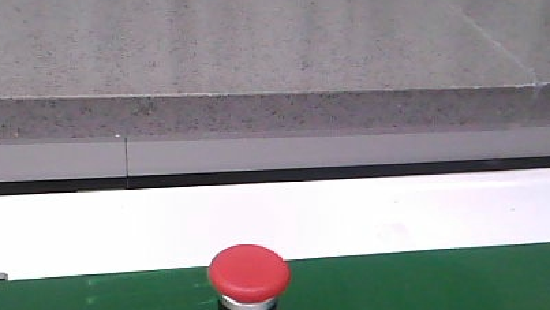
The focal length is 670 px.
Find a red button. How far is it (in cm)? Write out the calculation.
Location: (247, 273)
Opposite edges: (209, 273), (290, 273)
Apparent size = 290 − 209 = 81 px
Real size ≈ 4.3 cm
Distance = focal length × real size ÷ apparent size = 670 × 4.3 ÷ 81 = 35.6 cm
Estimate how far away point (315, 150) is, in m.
0.628
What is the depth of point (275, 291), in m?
0.344
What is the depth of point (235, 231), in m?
0.572
